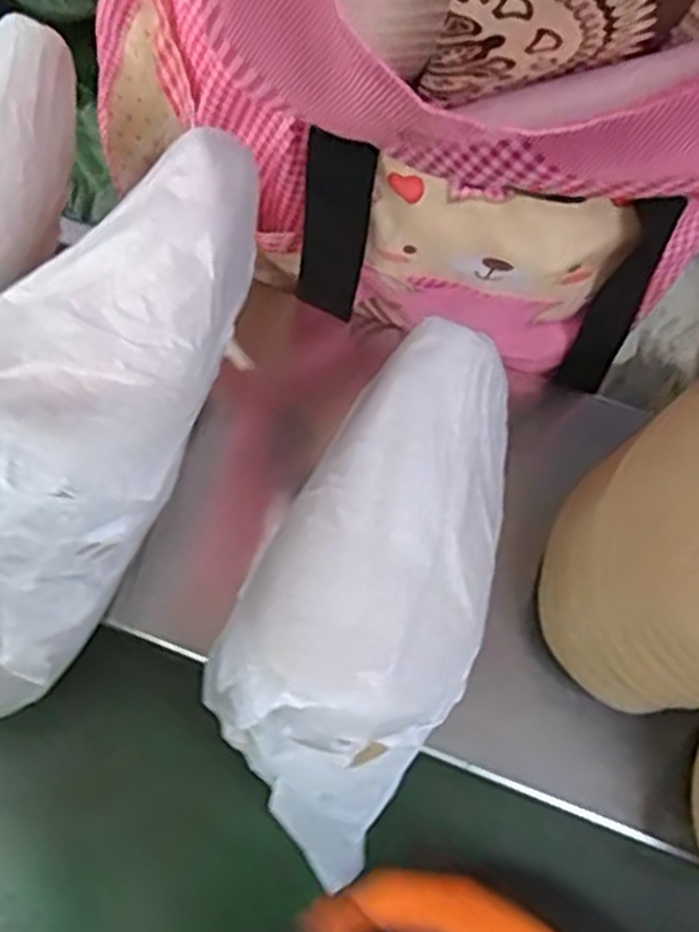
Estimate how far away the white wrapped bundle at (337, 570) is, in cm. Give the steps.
Edges: (502, 361), (264, 782)
Actual size: about 21.7 cm
Size in pixels = sqrt((502 - 264)^2 + (782 - 361)^2) = 484 px
Focal length: about 870 px
Depth = focal length * actual size / size in pixels = 870 * 21.7 / 484 = 39.0 cm
